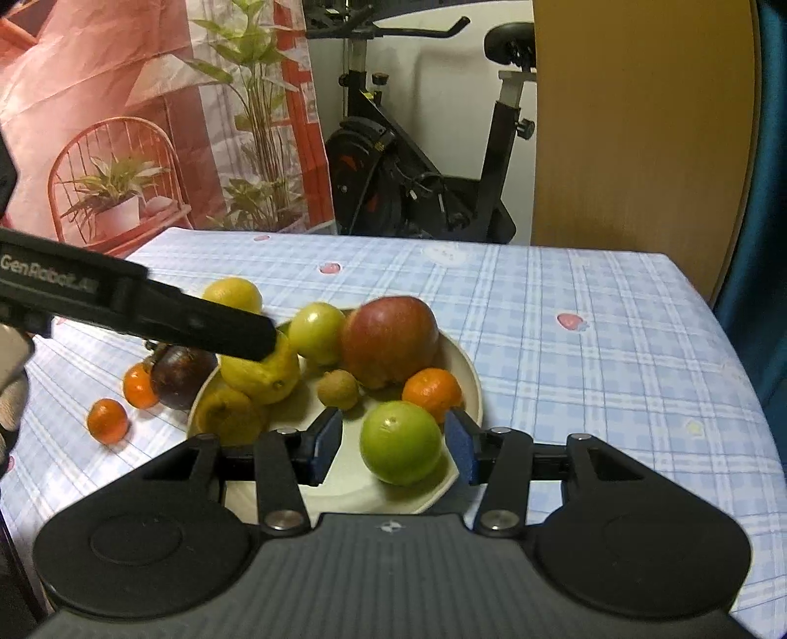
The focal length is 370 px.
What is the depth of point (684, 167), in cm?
30.4
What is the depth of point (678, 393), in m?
0.215
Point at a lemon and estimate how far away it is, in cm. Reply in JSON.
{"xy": [269, 380], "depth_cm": 22.1}
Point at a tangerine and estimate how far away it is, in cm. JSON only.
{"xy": [107, 420], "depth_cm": 22.0}
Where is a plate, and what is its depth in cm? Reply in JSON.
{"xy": [350, 489], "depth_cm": 19.5}
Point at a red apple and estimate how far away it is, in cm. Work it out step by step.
Pixel: (389, 338)
Edges: (342, 351), (438, 330)
Size in the image = sqrt((438 - 342)^2 + (351 - 330)^2) = 98 px
Actual size ≈ 6.4 cm
Distance = focal length * actual size / size in the image = 370 * 6.4 / 98 = 24.2 cm
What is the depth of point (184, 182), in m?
0.896
